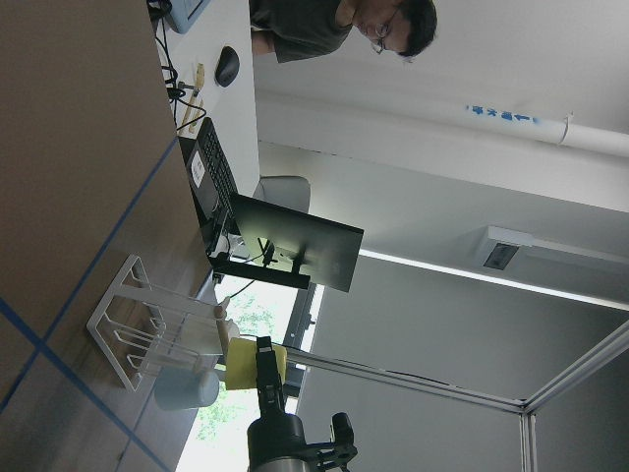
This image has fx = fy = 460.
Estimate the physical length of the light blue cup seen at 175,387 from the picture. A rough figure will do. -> 4 in
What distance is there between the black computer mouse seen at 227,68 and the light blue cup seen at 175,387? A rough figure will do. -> 32 in
